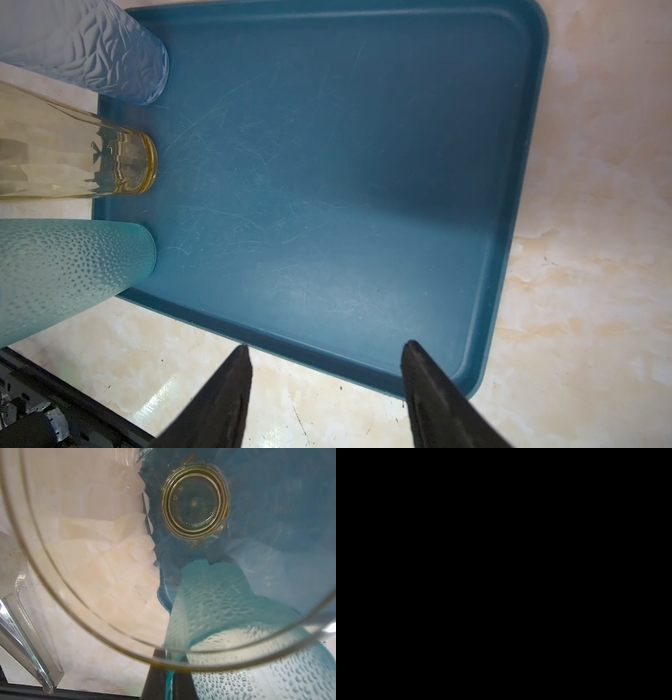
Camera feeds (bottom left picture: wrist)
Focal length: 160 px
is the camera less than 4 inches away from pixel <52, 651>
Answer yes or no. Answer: No
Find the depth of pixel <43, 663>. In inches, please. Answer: Close to 9.4 inches.
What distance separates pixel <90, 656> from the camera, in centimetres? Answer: Estimated at 25.3 centimetres.
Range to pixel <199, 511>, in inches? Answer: Its depth is about 6.2 inches.
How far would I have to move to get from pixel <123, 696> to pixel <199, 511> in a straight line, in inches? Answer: Somewhere around 12.3 inches.
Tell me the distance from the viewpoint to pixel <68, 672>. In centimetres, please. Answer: That's 27.2 centimetres.
